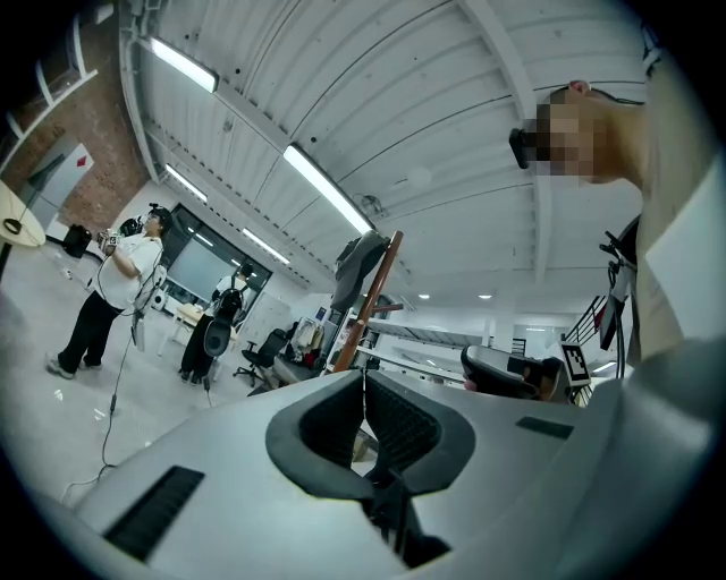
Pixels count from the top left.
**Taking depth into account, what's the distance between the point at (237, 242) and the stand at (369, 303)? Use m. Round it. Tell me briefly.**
I'd say 5.4m.

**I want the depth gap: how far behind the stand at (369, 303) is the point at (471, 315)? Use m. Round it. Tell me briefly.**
2.8m more distance.

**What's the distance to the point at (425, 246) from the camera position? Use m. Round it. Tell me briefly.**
About 2.2m from the camera.

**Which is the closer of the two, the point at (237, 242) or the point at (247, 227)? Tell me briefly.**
The point at (247, 227) is nearer.

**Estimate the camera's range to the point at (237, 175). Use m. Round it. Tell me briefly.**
It's 2.2m away.

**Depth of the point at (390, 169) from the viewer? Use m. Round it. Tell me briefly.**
Roughly 1.5m from the viewpoint.

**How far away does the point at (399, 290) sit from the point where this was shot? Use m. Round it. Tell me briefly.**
The point at (399, 290) sits about 3.4m away.

